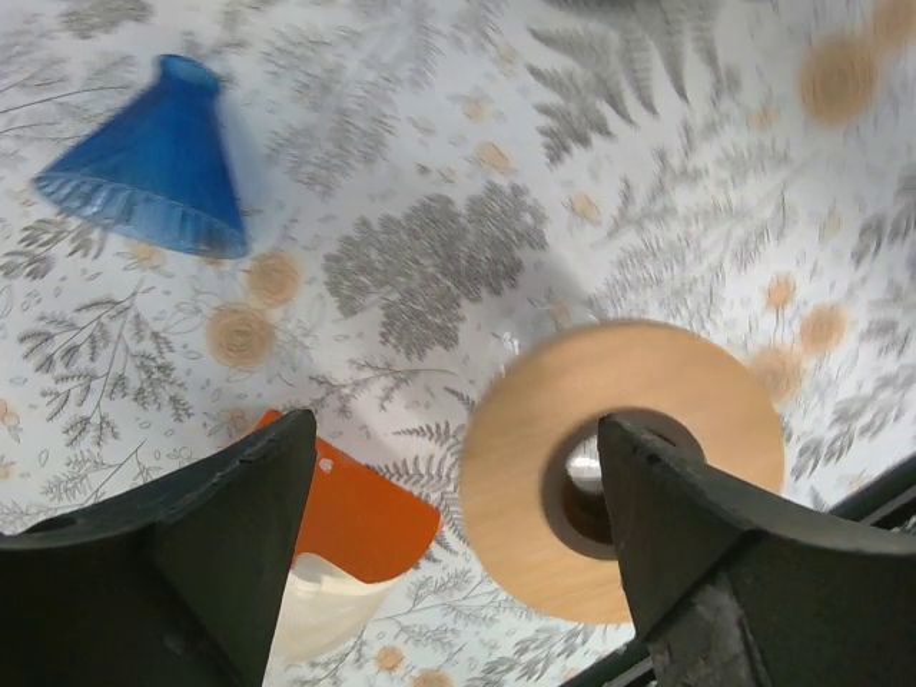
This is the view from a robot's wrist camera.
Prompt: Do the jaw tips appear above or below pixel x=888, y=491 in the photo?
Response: Above

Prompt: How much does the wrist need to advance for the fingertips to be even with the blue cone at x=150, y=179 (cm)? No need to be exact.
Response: 13cm

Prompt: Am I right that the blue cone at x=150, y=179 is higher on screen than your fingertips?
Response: Yes

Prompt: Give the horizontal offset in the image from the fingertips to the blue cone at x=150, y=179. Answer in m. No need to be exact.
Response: Left 0.14m

